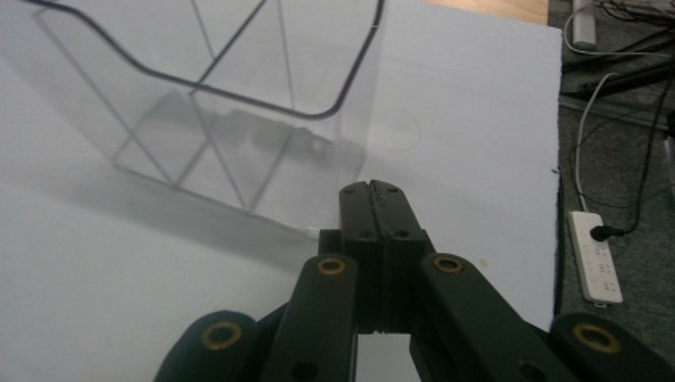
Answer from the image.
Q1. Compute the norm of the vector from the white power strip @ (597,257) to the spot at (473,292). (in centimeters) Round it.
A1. Just about 95 cm.

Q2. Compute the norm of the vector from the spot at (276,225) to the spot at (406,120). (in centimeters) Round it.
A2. Just about 10 cm.

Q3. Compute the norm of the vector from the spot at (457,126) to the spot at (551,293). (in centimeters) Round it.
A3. Just about 10 cm.

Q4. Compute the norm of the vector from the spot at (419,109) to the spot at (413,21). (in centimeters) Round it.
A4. Just about 8 cm.

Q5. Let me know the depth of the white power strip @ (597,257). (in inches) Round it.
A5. It's roughly 32 in from the lens.

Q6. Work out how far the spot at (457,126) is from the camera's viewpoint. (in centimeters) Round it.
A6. I'd estimate 20 cm.

